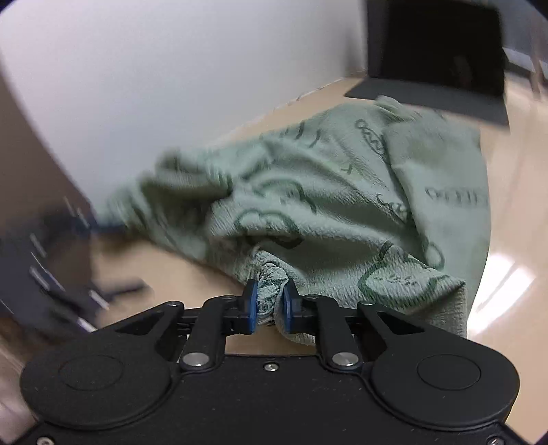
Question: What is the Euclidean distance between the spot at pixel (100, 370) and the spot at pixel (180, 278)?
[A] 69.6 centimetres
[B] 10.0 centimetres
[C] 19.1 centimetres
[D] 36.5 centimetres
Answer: C

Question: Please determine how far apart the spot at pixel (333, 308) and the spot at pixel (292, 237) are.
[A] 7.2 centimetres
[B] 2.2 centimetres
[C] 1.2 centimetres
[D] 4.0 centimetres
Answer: A

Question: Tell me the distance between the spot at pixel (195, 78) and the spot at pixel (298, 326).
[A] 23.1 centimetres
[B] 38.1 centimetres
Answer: B

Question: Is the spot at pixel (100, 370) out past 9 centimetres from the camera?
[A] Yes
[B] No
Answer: B

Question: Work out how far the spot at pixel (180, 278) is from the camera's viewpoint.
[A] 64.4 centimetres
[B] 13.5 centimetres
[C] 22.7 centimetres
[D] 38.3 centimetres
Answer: C

